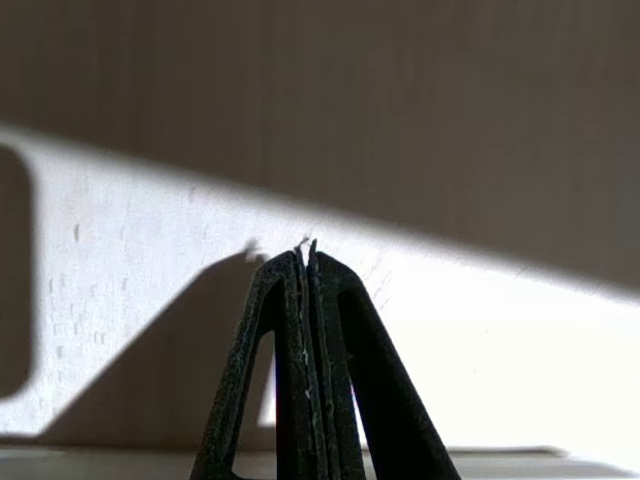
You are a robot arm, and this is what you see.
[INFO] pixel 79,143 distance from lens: 13 cm
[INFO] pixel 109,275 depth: 13 cm
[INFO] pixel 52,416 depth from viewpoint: 12 cm
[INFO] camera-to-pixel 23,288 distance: 12 cm
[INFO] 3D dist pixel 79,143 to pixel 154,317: 4 cm
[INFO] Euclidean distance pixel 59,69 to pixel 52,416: 7 cm
